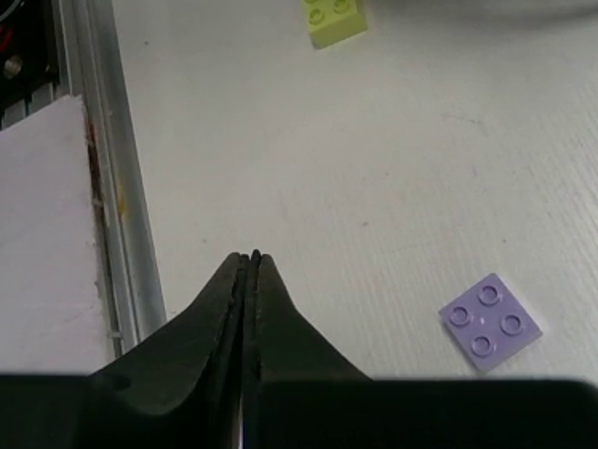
To grasp the lavender lego seen at 491,323, what opening width is needed?
Answer:
Approximately 1.3 inches.
What's the distance from my viewpoint to the lavender lego seen at 491,323?
Answer:
Approximately 10.8 inches.
